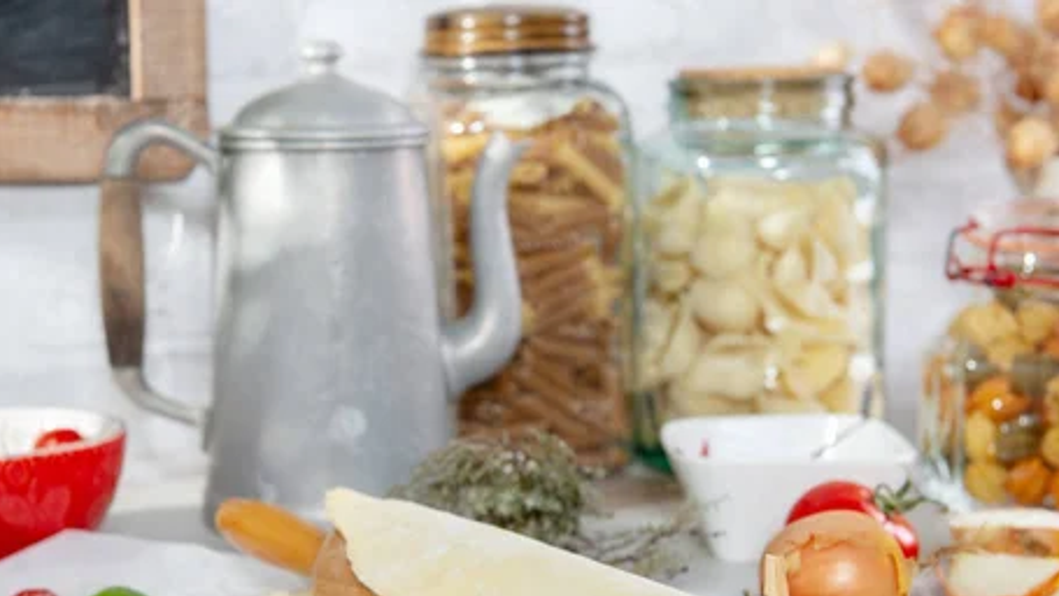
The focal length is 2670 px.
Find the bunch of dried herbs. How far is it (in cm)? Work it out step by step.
Pixel: (541, 499)
Opposite edges: (424, 459), (683, 552)
Size in the image = √((683 - 424)² + (552 - 459)²) = 275 px
Physical size ≈ 13.3 cm
Distance = focal length × physical size / size in the image = 2670 × 13.3 / 275 = 129.1 cm
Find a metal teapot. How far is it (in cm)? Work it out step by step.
Pixel: (320, 292)
Opposite edges: (306, 50), (320, 506)
Size in the image = √((320 - 306)² + (506 - 50)²) = 456 px
Physical size ≈ 23.1 cm
Distance = focal length × physical size / size in the image = 2670 × 23.1 / 456 = 135.3 cm
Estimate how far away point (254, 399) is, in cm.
135.7
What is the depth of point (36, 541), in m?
1.313
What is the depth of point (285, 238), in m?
1.344
